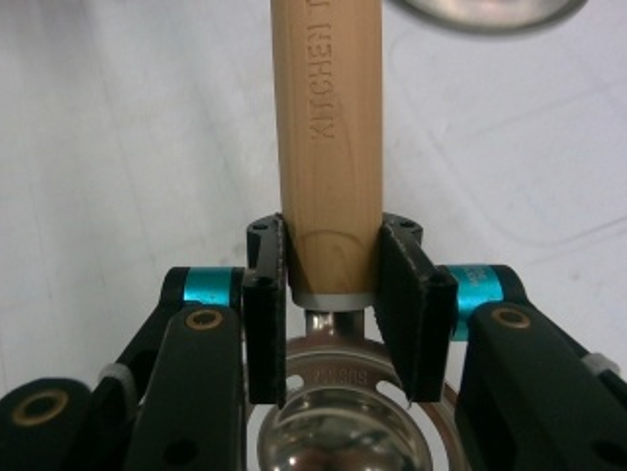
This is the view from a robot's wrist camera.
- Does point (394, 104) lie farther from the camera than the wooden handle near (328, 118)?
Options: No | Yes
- Yes
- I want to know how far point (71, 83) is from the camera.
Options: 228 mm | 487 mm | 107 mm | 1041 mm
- 228 mm
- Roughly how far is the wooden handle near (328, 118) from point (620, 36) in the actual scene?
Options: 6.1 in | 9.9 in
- 9.9 in
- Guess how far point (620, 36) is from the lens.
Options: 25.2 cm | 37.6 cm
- 25.2 cm
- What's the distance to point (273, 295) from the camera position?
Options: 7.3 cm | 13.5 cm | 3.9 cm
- 7.3 cm
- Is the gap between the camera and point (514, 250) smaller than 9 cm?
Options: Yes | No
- No
